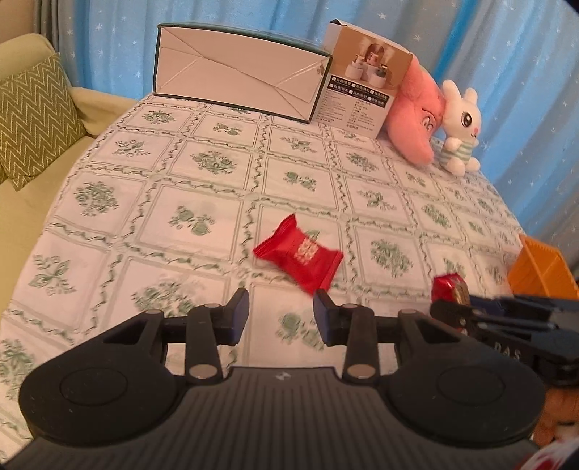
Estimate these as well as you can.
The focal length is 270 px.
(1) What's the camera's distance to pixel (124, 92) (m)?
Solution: 0.833
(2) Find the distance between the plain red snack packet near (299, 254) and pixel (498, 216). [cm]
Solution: 50.0
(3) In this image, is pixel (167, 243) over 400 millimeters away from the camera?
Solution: No.
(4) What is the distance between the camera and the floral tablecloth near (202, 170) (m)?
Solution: 0.282
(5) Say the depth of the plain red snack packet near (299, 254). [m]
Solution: 0.210
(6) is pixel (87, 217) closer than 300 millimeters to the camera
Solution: Yes.
